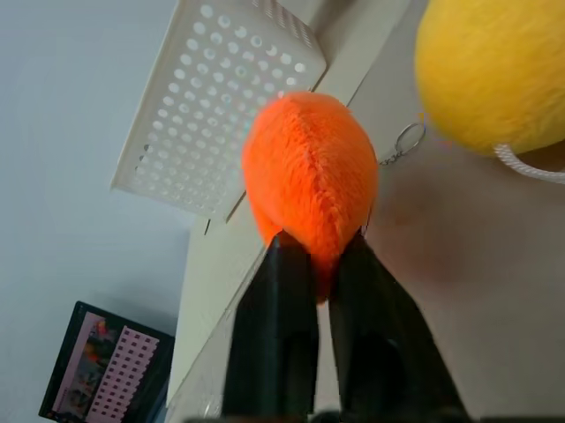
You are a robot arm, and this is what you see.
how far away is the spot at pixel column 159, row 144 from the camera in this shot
356mm
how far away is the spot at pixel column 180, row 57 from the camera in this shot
304mm
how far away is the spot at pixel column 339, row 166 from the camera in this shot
84mm
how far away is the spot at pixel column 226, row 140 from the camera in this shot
358mm
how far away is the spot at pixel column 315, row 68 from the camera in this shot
315mm
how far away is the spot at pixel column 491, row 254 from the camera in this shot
109mm
